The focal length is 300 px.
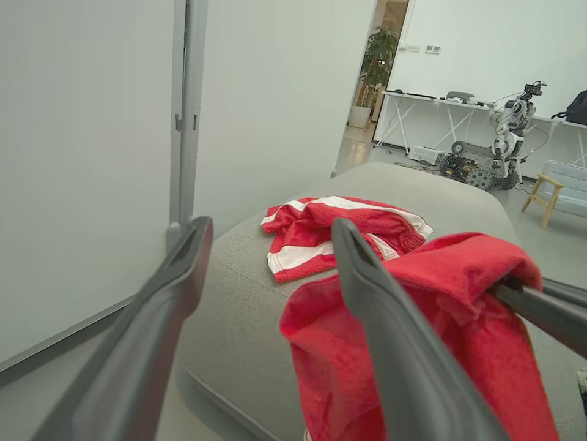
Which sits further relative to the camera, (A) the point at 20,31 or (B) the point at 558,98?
(B) the point at 558,98

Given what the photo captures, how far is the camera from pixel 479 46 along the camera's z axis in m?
3.50

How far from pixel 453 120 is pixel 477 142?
390mm

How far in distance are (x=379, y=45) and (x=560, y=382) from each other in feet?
15.71

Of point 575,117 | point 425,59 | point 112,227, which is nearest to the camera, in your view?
point 112,227

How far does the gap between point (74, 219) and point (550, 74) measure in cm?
434.2

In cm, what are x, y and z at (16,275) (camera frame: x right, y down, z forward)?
(-45.4, 9.1, 43.8)

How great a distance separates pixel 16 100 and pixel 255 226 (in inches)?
15.85

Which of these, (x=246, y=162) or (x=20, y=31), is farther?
(x=246, y=162)

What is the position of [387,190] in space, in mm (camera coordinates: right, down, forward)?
(258, -82, 845)

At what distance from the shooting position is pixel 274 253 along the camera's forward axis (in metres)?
0.44

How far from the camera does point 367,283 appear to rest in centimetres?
8.3

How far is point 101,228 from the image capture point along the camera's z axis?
1.805ft

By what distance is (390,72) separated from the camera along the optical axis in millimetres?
4227

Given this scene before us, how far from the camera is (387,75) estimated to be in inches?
174.22

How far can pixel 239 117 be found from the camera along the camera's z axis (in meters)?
0.79

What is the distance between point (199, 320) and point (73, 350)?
0.38 metres

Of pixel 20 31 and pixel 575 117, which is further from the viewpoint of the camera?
pixel 575 117

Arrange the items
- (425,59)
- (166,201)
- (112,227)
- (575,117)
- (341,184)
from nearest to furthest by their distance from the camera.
(112,227)
(166,201)
(341,184)
(575,117)
(425,59)

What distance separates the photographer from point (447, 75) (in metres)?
3.76

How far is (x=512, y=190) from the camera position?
3016mm

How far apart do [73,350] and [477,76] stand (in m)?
4.44

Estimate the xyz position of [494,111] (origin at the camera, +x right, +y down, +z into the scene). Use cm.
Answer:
(217.4, -118.3, 335.0)
